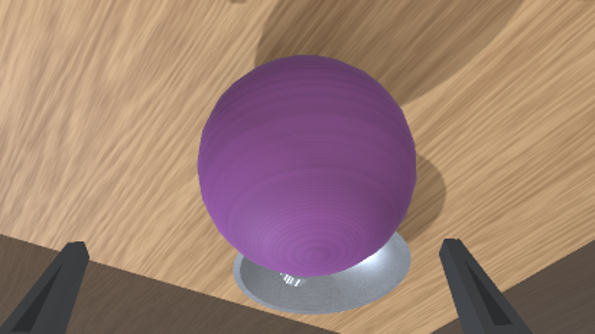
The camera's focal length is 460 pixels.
Report the depth value at the bowl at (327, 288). Measure in cm.
23.0cm
Looking down the gripper's axis, how far ahead of the tips is point (224, 88)? Measure in cm.
5.6cm
what's the side-to-side gap from the fingers to the ball
Measure in cm.
right 1.0cm
